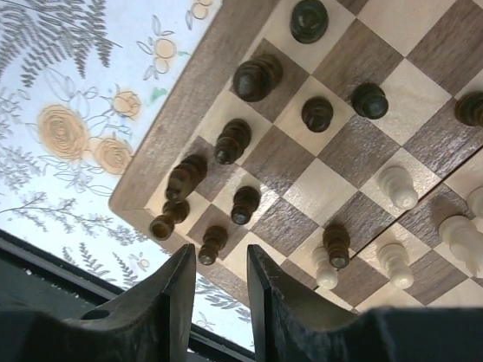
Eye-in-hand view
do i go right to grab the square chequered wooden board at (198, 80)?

no

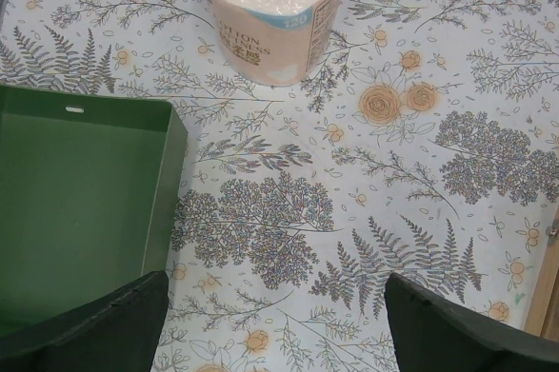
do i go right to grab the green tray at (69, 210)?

no

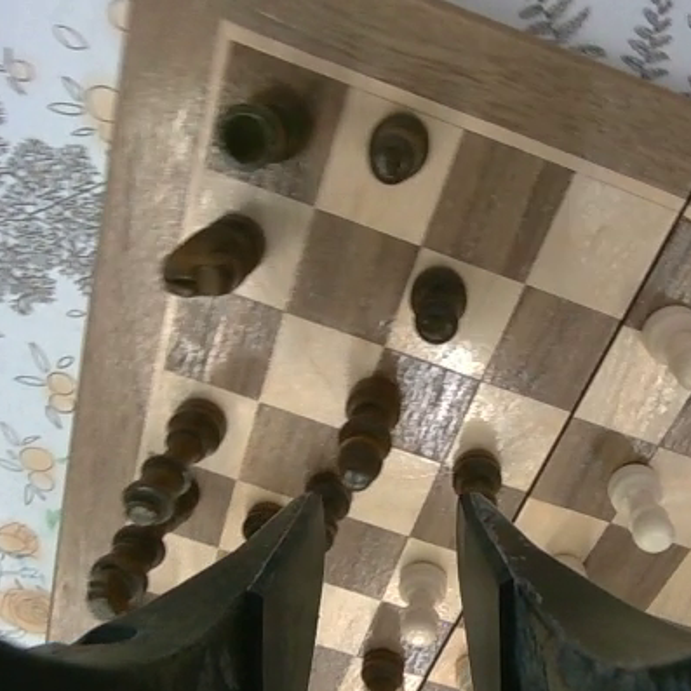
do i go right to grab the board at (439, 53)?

yes

